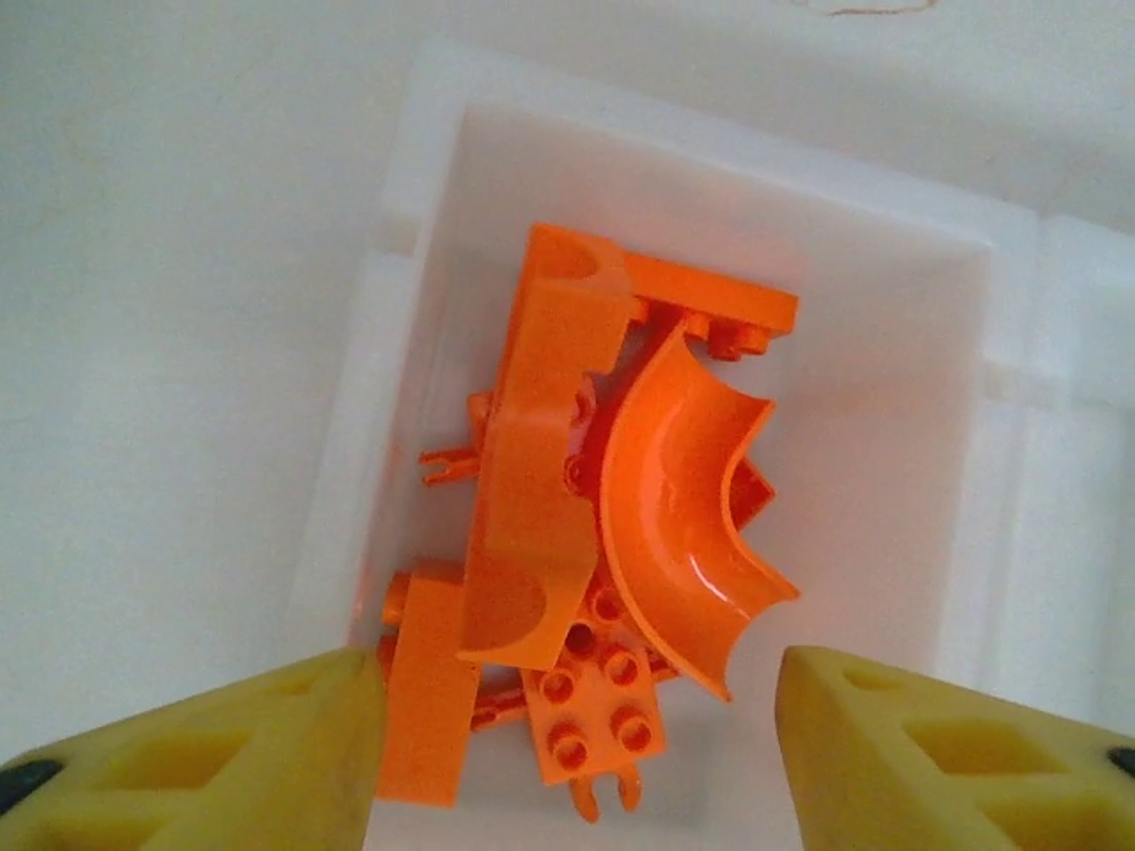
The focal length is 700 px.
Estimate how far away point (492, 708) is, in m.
0.168
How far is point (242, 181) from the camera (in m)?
0.179
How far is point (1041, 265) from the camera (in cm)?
12.7
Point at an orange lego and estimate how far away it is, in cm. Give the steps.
Pixel: (431, 687)
Edges: (427, 802), (430, 560)
Size in the image = √((430 - 427)² + (802 - 560)²) = 242 px
Physical size ≈ 5.1 cm
Distance from the camera = focal length · physical size / size in the image = 700 · 5.1 / 242 = 14.8 cm
